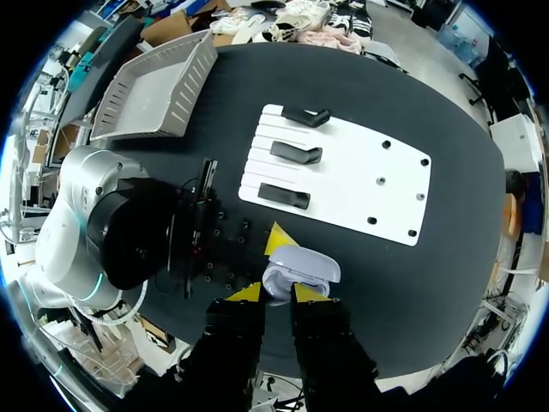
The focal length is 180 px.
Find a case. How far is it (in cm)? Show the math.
Position in the image: (300, 263)
Edge pixels: (262, 277), (339, 265)
Size in pixels = √((339 - 262)² + (277 - 265)²) = 78 px
Actual size ≈ 4.8 cm
Distance from the camera = focal length × actual size / size in pixels = 180 × 4.8 / 78 = 11.1 cm
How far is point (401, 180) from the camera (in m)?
0.23
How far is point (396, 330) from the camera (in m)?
0.25
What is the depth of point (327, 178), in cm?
24.8
